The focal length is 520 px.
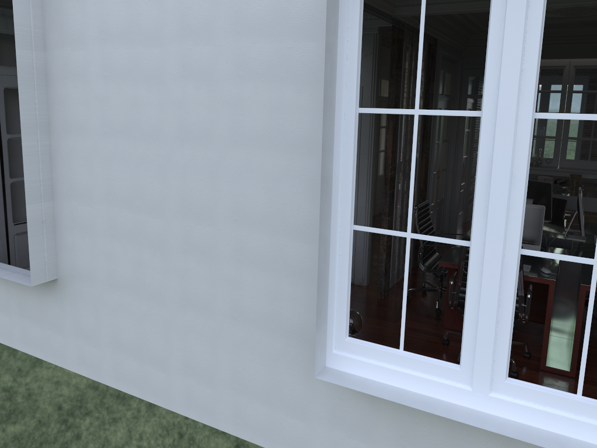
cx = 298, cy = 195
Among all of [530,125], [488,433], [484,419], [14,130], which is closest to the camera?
[530,125]

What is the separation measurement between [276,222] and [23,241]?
12.0 ft

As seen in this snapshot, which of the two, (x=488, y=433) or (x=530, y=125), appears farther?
(x=488, y=433)

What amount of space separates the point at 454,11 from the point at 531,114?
2.72 m

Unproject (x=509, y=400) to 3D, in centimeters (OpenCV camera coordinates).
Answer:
(89, 86, 217)

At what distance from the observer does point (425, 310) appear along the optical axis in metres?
5.12

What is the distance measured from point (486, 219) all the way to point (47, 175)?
9.60ft

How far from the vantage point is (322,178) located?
2.32 metres

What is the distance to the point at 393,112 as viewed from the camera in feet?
7.47

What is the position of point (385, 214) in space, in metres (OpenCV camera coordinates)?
(0.88, 0.20, 5.23)

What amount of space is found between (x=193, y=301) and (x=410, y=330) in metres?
2.30

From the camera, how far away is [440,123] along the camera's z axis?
6.92 m

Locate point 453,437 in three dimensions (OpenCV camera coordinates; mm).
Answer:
(736, 1150, 2455)

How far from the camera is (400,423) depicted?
2.58 metres

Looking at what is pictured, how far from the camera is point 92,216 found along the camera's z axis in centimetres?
348

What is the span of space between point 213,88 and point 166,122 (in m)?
0.41

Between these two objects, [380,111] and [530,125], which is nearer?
[530,125]

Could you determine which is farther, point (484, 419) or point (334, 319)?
point (334, 319)

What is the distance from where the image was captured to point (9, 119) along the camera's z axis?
5.35 m

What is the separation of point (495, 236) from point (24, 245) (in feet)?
15.8

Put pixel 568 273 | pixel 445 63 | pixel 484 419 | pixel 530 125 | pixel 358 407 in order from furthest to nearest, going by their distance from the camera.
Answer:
pixel 445 63 → pixel 568 273 → pixel 358 407 → pixel 484 419 → pixel 530 125

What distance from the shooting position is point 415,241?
6.40 m

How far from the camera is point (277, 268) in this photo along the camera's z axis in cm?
281
